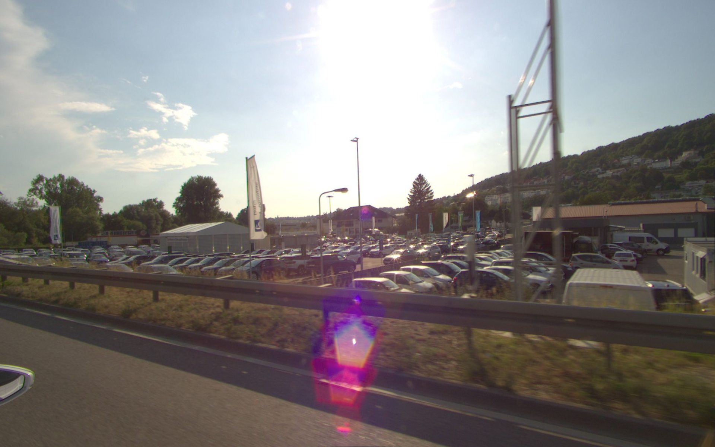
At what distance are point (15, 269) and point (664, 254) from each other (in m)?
53.3

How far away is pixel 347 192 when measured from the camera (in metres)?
17.9

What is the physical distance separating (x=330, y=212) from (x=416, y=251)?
24408 mm

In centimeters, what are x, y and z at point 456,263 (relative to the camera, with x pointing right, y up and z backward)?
(728, -234, -2693)

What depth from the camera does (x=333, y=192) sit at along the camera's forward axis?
18.0 m

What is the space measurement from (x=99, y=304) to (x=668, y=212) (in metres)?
93.8

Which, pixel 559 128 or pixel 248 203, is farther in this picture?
pixel 248 203

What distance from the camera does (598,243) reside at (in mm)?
35524

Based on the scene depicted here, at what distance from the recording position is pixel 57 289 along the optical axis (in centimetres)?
882

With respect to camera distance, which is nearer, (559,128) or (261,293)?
(559,128)

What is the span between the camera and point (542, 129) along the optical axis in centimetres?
464

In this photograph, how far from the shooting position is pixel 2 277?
1061 cm

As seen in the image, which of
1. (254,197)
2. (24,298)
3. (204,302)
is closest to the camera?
(204,302)

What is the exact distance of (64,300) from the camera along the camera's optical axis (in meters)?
7.52

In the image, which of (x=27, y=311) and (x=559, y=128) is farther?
(x=27, y=311)

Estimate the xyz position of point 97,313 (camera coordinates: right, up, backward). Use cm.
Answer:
(-468, -143, -655)

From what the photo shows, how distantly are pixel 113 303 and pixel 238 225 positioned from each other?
177ft

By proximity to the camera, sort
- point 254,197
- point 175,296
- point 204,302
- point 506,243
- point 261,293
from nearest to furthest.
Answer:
point 261,293 → point 204,302 → point 175,296 → point 254,197 → point 506,243

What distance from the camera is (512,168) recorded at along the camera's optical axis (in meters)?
4.74

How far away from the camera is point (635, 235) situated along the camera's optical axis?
4234 centimetres

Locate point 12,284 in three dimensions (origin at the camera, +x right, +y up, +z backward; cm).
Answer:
(-930, -140, -985)

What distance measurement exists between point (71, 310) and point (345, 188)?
12300mm

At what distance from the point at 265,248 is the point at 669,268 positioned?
55.4m
